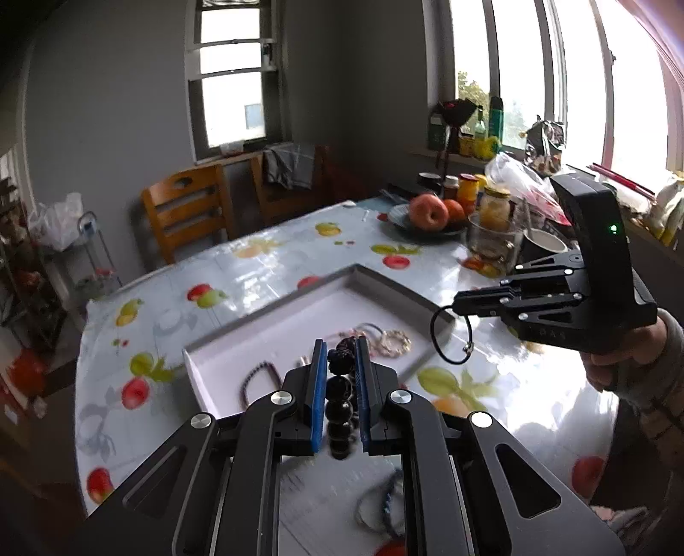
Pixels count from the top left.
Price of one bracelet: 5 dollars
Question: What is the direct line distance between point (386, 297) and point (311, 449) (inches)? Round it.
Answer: 14 in

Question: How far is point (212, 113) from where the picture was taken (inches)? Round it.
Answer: 41 in

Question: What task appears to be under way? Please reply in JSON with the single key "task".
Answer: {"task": "handling beaded bracelets at a white tray with grippers"}

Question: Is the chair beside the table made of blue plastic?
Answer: No, it appears to be brown wood.

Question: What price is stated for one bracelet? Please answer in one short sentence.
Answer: The stated price of one bracelet is 5 dollars.

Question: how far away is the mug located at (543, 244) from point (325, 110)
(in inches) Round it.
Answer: 56 in

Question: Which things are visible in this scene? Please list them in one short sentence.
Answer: In view are a table with a fruit-patterned cover, a shallow white tray, beaded bracelets, fruit, jars, wooden chairs, windows and black grippers.

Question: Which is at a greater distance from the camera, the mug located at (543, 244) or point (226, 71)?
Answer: point (226, 71)

